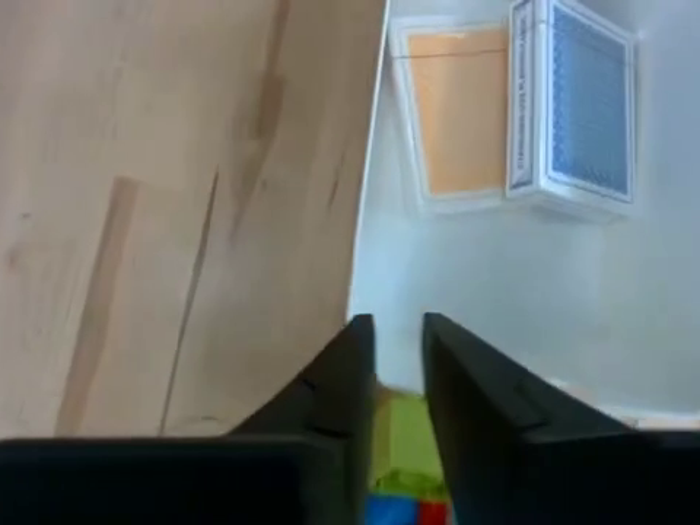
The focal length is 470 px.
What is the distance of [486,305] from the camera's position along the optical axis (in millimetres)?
228

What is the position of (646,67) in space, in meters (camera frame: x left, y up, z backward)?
(-0.138, 0.091, -0.215)

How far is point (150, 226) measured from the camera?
22.1cm

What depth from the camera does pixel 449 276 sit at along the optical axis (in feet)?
0.747

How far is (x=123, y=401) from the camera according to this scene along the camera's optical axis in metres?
0.216

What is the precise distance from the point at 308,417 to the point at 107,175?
7.86 inches

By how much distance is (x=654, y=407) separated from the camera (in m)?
0.158

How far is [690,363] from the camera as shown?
171mm

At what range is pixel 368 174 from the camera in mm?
227

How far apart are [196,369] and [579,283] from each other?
0.189 metres

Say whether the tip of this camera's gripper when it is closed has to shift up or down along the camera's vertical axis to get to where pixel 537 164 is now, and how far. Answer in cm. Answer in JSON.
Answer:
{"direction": "up", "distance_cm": 5.7}

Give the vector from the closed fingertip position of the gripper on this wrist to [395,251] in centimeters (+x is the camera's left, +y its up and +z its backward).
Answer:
(-0.9, 2.3, -11.7)

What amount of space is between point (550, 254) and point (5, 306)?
0.255 meters

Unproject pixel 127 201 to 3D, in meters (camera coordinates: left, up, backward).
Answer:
(0.102, 0.028, -0.220)

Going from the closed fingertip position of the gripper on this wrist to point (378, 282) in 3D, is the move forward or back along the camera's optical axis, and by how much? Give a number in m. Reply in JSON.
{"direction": "forward", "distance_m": 0.115}

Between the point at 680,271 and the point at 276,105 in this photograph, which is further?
the point at 276,105

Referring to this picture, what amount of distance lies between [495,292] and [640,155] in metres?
0.091

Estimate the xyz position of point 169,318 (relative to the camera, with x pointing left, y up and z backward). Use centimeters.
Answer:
(8.2, -2.6, -21.9)

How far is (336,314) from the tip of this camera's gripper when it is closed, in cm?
11.9

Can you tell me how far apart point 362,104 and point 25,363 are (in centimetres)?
19.5

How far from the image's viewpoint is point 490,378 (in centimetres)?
7.2

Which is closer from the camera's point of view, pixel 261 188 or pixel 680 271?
pixel 680 271

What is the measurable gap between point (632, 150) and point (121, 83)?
23.8 centimetres

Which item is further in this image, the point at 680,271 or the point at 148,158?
the point at 148,158

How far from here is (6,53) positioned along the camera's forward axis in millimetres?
218
